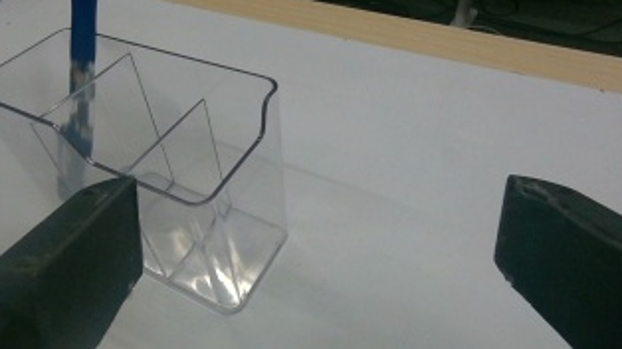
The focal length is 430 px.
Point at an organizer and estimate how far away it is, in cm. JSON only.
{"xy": [205, 219], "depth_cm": 15.6}
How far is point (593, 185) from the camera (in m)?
0.25
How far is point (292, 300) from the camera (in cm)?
21.6
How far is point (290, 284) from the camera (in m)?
0.22
